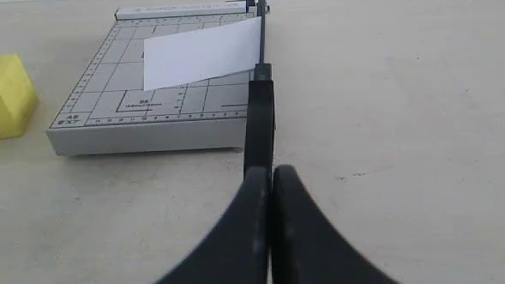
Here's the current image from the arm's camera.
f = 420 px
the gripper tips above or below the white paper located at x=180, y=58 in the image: below
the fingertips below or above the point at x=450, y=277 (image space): above
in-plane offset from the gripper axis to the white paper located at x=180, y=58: 4 inches to the left / 2 inches down
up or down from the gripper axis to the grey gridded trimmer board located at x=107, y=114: down
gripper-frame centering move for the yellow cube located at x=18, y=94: 10 inches to the left / 3 inches down
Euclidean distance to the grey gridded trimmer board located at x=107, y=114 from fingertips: 12 inches
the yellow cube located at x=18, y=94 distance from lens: 17 inches
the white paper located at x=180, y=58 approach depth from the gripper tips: 13 inches
